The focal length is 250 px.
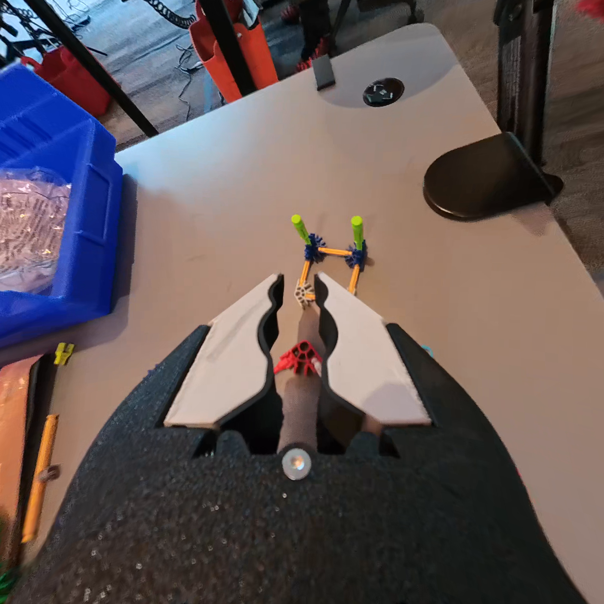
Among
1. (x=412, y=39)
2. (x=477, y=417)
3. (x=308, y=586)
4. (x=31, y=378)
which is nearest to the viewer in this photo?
(x=308, y=586)

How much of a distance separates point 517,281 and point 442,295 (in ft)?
0.140

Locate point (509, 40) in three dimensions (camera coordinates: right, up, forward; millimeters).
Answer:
(146, 185, 179)

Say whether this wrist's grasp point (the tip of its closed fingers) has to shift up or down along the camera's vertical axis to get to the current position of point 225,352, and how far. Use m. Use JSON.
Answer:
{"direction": "down", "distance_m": 0.032}

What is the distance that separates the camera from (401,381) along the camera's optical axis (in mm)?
73

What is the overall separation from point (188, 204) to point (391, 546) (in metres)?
0.287

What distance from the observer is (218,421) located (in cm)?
6.3

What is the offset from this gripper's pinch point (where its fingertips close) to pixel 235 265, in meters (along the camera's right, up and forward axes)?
(-0.057, 0.016, 0.066)

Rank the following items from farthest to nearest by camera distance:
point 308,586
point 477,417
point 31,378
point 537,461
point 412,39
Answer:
point 412,39, point 31,378, point 537,461, point 477,417, point 308,586

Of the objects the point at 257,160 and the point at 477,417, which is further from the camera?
the point at 257,160

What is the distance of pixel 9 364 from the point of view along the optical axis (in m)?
0.236

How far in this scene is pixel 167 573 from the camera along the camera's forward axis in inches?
1.52

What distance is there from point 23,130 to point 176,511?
39.1 cm

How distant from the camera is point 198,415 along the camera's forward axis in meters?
0.064

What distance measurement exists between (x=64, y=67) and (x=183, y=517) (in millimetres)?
2994

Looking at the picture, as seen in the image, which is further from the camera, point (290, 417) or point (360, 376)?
point (290, 417)

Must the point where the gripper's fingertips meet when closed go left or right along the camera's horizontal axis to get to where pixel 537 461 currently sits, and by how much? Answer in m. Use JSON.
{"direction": "right", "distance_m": 0.119}

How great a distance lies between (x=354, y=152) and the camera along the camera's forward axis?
0.219 m

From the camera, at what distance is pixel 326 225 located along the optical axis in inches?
8.07

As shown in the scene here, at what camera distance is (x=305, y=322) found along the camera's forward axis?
0.185m

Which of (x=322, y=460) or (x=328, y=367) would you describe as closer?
(x=322, y=460)

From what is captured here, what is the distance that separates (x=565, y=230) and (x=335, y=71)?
0.971m

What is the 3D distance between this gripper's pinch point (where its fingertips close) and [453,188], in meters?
0.128

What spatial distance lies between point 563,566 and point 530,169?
0.711 ft

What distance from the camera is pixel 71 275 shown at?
0.195m

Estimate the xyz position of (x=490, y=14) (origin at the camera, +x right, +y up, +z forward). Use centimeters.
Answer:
(85.1, 129.6, 114.4)

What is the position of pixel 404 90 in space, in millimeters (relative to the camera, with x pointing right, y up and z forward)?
(91, 188, 225)
